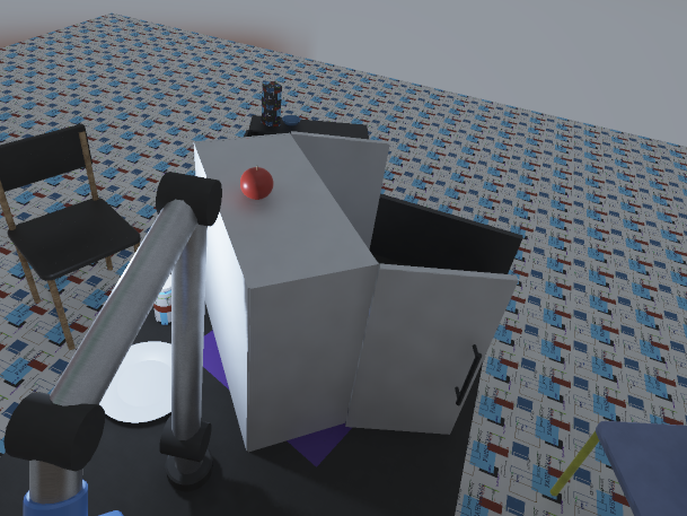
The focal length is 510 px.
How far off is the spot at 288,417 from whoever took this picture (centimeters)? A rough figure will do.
approx. 109 cm

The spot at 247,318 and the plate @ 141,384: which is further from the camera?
the plate @ 141,384

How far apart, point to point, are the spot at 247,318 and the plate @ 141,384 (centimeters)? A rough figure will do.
approx. 51 cm

